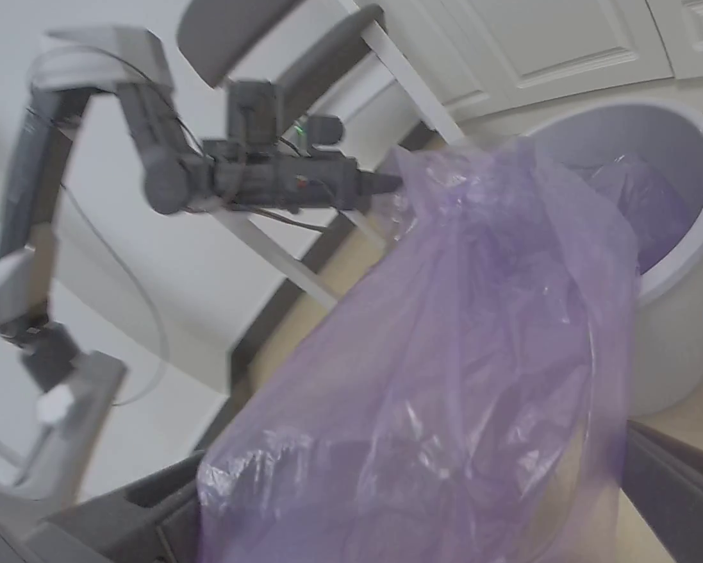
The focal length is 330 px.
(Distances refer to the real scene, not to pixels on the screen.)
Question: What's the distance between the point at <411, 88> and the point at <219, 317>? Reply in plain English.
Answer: The distance from the point at <411, 88> to the point at <219, 317> is 43.9 in.

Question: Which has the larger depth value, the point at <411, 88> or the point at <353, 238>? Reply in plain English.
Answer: In terms of distance to the camera, between the point at <411, 88> and the point at <353, 238> the larger belongs to the point at <353, 238>.

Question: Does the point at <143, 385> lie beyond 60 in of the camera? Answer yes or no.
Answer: No.

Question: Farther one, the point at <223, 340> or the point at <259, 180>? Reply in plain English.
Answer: Depth comparison of the point at <223, 340> and the point at <259, 180>: the farther is the point at <223, 340>.

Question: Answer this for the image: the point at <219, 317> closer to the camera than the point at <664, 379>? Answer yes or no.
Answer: No.

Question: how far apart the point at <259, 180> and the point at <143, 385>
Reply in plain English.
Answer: The distance separating the point at <259, 180> and the point at <143, 385> is roughly 40.9 in.

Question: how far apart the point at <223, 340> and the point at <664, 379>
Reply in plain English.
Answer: distance from the point at <223, 340> to the point at <664, 379> is roughly 52.8 in

